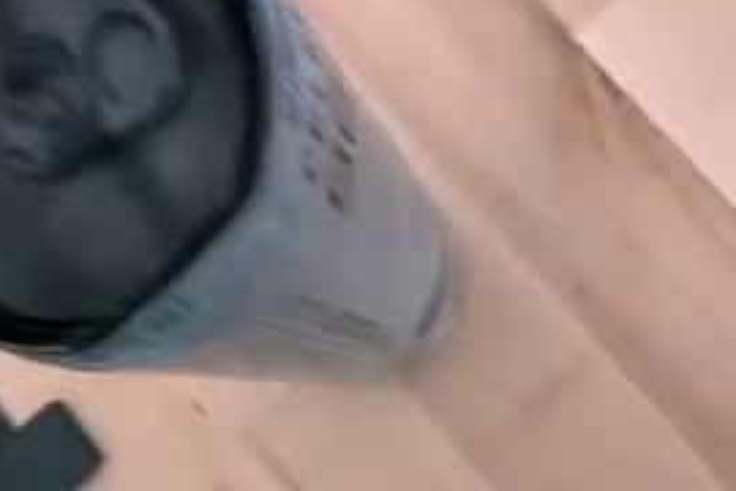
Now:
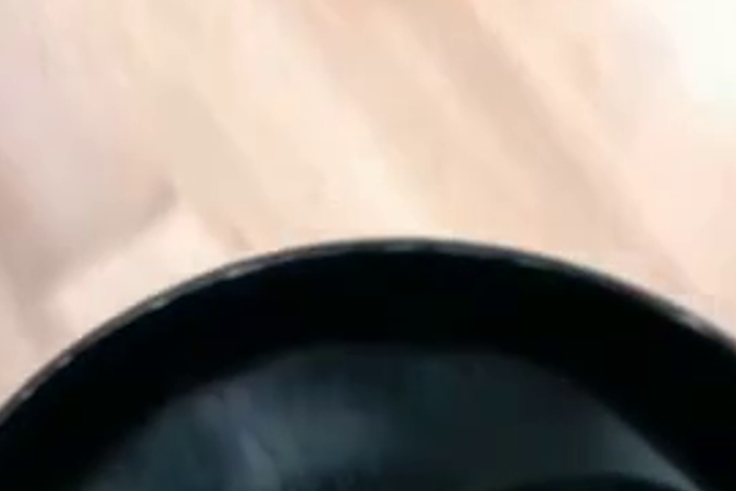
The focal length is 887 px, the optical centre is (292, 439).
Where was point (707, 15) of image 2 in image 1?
out of view
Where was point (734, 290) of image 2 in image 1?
out of view
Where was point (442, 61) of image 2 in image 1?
out of view
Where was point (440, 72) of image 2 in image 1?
out of view
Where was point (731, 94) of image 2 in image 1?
out of view
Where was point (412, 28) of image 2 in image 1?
out of view
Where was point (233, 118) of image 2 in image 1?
out of view
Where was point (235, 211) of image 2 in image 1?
out of view
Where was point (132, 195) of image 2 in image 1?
out of view
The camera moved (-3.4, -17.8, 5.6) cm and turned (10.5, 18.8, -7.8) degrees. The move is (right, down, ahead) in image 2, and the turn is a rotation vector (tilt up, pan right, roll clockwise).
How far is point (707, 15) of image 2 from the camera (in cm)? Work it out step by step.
In image 1: out of view, so can't triangulate
Estimated depth ≈ 23.2 cm
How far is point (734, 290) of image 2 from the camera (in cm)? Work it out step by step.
In image 1: out of view, so can't triangulate
Estimated depth ≈ 22.1 cm
